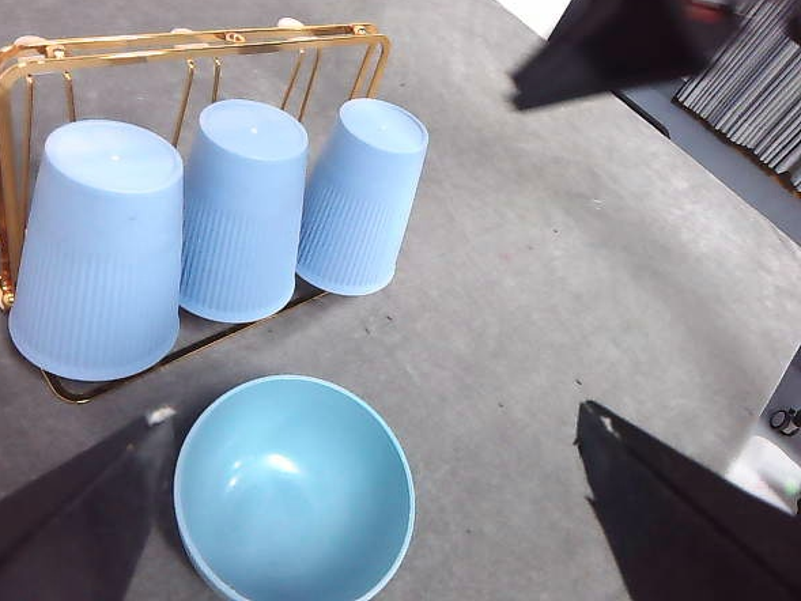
The horizontal offset in the image from the tool tip to the bowl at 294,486 is 0.047 m left.
Along the camera's viewing axis, the bowl is 0.350 m out.
The forward offset of the cup at 95,312 from the gripper's fingertips along the gripper's pointing direction is 0.166 m.
The lateral correction needed for the cup at 95,312 is to the left.
Seen from the wrist camera, the bowl sits off the gripper axis vertically, at 0.163 m down.
